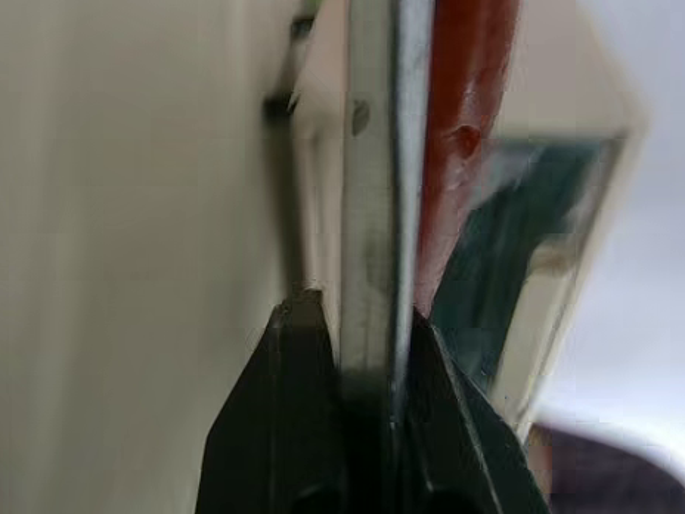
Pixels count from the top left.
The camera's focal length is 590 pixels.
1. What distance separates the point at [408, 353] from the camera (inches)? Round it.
3 in
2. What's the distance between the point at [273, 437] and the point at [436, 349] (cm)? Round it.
2 cm
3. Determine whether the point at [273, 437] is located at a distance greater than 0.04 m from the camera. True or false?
true
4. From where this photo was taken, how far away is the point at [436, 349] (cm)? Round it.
7 cm
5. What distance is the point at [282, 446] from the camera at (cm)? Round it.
6 cm
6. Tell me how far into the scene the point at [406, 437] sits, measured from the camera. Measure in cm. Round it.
6 cm
